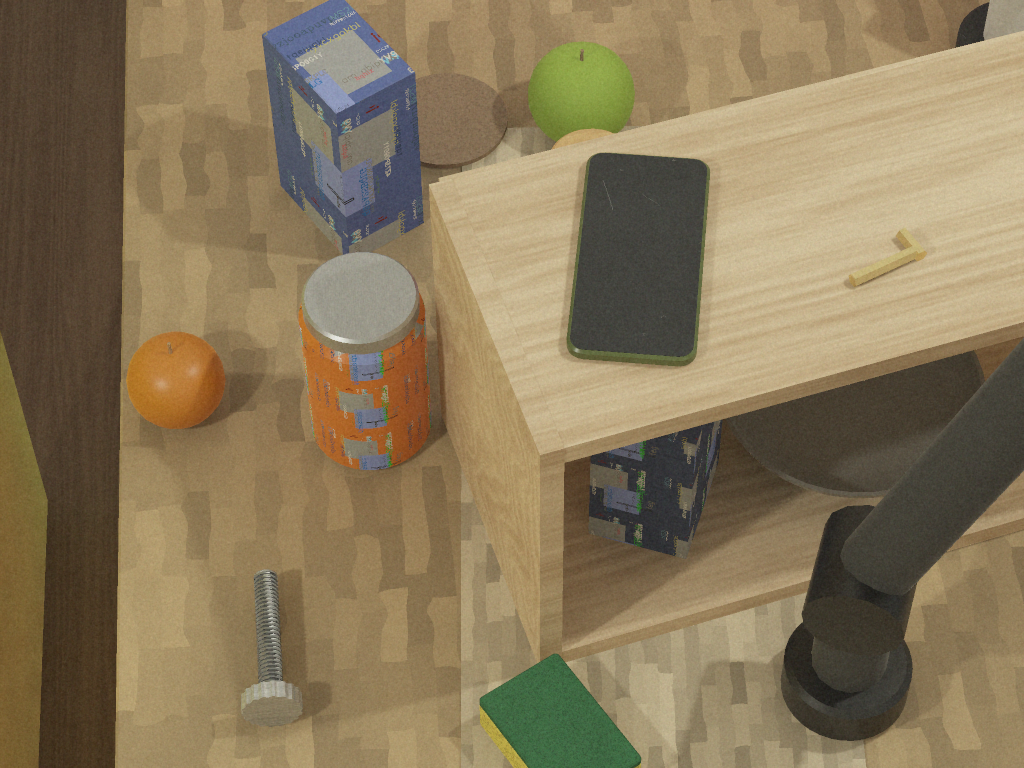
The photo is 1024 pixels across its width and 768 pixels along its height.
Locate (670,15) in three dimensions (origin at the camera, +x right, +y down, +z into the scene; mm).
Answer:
(123, -286, 1959)

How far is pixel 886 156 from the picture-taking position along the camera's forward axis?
155.0 cm

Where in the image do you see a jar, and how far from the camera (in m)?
[366,360], 1.603 m

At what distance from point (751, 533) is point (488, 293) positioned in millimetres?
281

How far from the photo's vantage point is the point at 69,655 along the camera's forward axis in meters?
2.678

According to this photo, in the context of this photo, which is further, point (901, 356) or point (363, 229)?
point (363, 229)

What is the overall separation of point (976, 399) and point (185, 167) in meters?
0.747

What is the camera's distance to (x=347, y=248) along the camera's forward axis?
1801 mm

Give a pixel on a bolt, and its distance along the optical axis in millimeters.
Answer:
(271, 688), 1560 millimeters

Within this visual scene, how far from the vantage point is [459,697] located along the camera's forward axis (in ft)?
5.245

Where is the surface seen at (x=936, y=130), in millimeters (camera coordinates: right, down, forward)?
(263, -157, 1562)

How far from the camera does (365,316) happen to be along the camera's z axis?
1602 mm

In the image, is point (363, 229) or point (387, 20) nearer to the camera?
point (363, 229)

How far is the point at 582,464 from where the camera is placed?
5.531 ft

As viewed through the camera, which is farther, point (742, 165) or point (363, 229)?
point (363, 229)

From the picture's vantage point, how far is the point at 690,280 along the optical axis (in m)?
1.482

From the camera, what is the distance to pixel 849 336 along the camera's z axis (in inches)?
57.72

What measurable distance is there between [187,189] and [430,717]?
18.93 inches

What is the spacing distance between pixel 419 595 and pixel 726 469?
222mm
